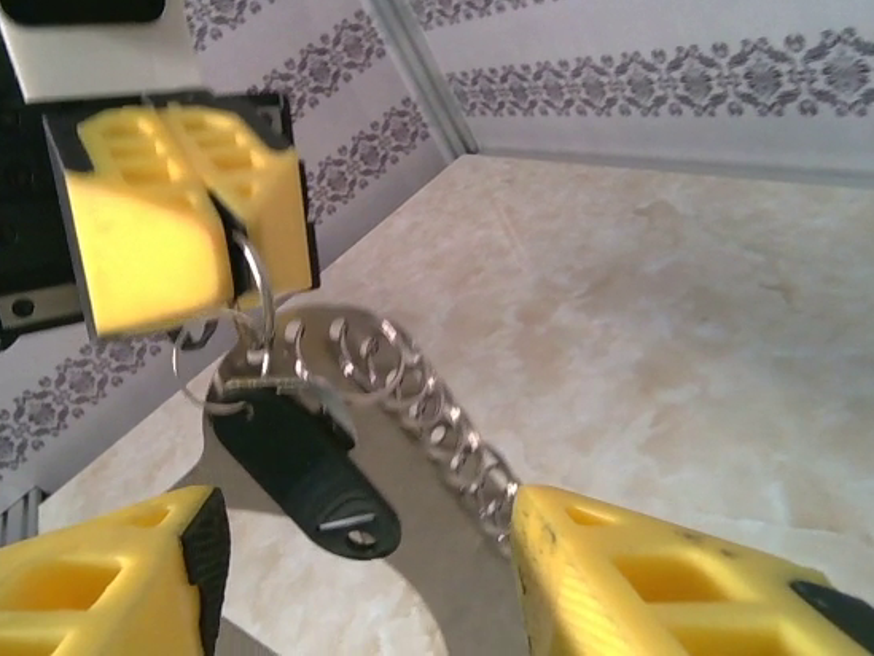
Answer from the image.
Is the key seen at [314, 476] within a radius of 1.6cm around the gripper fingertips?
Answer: nope
